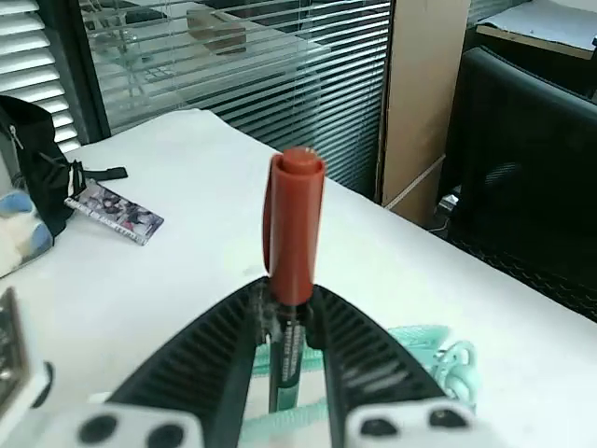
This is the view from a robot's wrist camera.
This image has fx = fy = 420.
(1) is the point at (x=459, y=165) further away than 200 cm from cam
Write 1 for yes and 0 for no.
Solution: 0
(2) What is the distance between the camera and the point at (x=130, y=356) (centimeters)? Just the number.
Solution: 37.9
(3) Is the point at (x=359, y=35) nearer to the camera than the point at (x=520, y=51), or the other way round?
Solution: point at (x=359, y=35)
(4) What's the distance from my viewpoint to the point at (x=253, y=140) (centimeters)? Just the number.
Solution: 68.3
(5) If you measured straight from the point at (x=520, y=51) to the point at (x=130, y=356) with a ruler, what would you get (centimeters)? Just the number.
Solution: 137.3
(6) am i right that the point at (x=448, y=59) is further from camera than the point at (x=420, y=35)
Write 1 for yes and 0 for no.
Solution: 1
(7) Determine the distance from the point at (x=253, y=140) to the point at (x=448, y=59). In centimeters, please. Just the number.
Solution: 78.8
(8) distance from the point at (x=359, y=35) to the point at (x=459, y=165) (centimeters)? Just the number.
Solution: 72.0
